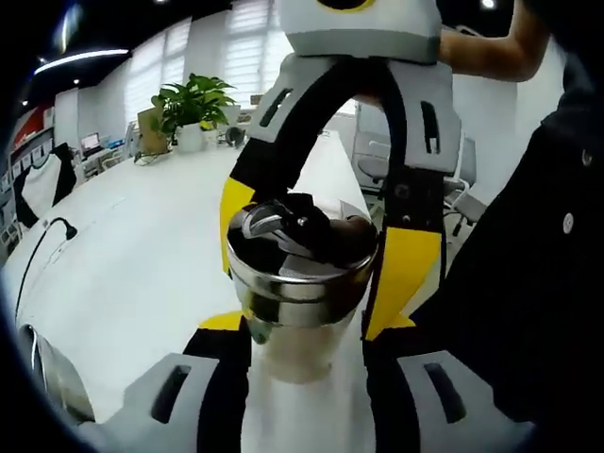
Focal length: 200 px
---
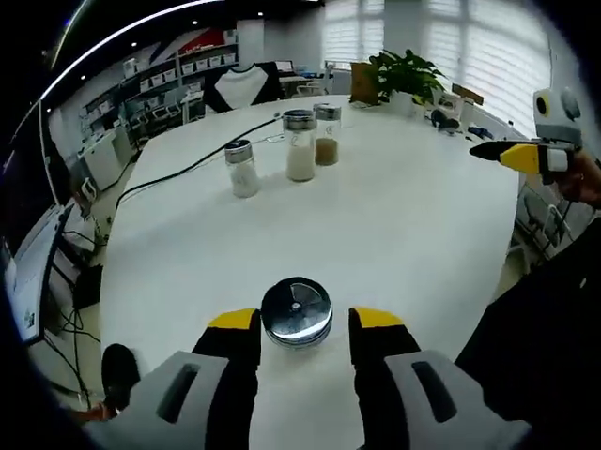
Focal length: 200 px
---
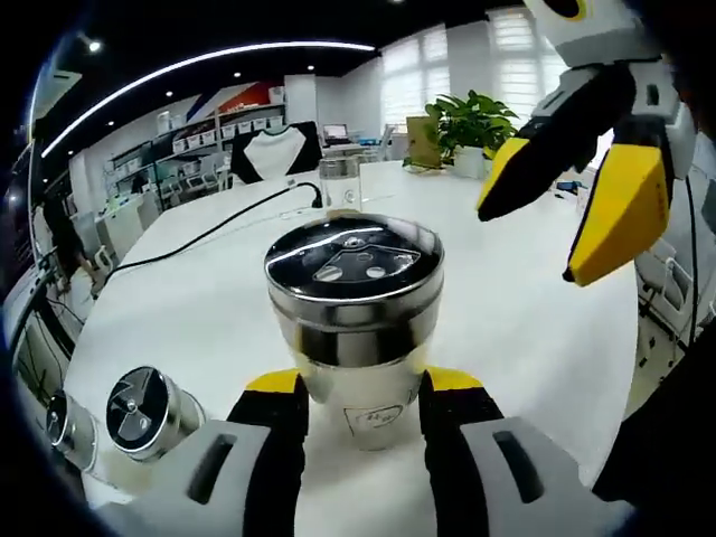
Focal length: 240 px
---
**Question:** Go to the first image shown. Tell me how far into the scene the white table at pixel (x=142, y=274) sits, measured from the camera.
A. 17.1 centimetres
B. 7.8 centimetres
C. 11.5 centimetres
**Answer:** A

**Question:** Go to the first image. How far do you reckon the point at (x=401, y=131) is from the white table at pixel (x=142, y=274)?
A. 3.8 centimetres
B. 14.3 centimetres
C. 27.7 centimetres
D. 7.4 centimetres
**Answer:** C

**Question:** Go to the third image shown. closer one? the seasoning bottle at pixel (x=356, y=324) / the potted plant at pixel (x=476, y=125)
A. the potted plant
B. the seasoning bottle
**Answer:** B

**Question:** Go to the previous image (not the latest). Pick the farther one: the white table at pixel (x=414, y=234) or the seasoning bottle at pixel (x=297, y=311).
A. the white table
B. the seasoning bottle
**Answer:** A

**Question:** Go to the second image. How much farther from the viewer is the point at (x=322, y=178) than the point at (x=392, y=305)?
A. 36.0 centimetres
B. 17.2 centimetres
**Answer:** B

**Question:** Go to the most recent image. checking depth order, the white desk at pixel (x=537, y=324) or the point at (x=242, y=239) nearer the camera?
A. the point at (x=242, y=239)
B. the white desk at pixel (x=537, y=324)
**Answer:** B

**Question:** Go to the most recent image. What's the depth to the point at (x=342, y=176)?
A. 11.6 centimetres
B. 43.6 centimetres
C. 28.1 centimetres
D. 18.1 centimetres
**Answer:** C

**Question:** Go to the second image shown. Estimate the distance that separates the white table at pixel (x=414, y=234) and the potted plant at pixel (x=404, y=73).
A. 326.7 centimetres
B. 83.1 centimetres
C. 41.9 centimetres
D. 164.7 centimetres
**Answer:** B

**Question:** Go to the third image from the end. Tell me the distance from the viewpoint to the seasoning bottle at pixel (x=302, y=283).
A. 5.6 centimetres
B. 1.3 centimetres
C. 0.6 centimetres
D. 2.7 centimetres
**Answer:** A

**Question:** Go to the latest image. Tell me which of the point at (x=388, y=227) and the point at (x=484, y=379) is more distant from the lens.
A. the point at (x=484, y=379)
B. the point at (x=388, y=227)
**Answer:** A

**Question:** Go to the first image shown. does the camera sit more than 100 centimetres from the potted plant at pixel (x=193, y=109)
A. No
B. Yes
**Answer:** A

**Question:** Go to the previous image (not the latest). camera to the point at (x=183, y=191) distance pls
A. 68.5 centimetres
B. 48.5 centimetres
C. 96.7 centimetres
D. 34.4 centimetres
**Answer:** D

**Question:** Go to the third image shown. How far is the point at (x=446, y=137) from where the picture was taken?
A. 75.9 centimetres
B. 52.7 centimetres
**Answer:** A

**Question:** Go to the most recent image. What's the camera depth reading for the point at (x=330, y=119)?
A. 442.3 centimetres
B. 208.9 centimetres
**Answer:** A

